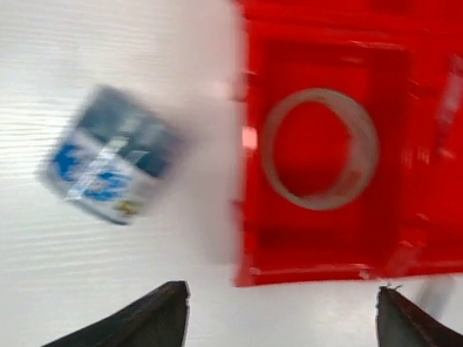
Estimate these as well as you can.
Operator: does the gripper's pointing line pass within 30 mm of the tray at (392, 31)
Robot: No.
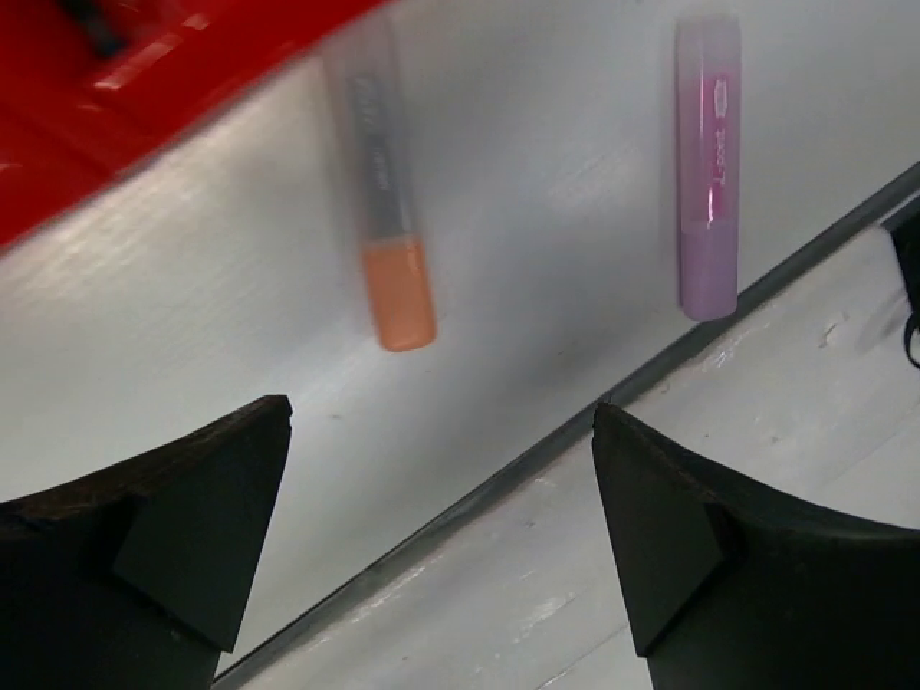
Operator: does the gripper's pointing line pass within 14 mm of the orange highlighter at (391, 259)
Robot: No.
